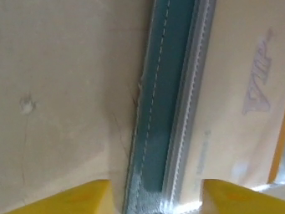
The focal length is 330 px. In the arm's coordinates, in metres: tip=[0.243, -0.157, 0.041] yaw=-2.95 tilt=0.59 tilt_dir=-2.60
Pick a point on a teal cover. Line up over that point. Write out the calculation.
Teal cover: at (171, 39)
Going straight down, the gripper lands at: (117, 159)
Gap right in the image ≈ 0.016 m
Gap up in the image ≈ 0.041 m
Image right, in the arm's axes = (cos(yaw), sin(yaw)) = (cos(-2.95), sin(-2.95)) = (-0.982, -0.190)
Image up, in the arm's axes = (-sin(yaw), cos(yaw)) = (0.190, -0.982)
Move = gap right × image right + gap up × image up = 0.016 × (-0.982, -0.190) + 0.041 × (0.190, -0.982) = (-0.008, -0.043) m
New position = tip + move = (0.243, -0.157) + (-0.008, -0.043) = (0.235, -0.200) m
Length of the move = √((-0.008)² + (-0.043)²) = 0.044 m
Lined up to begin with (within 0.02 m)? 0.044 ≥ 0.02, so no
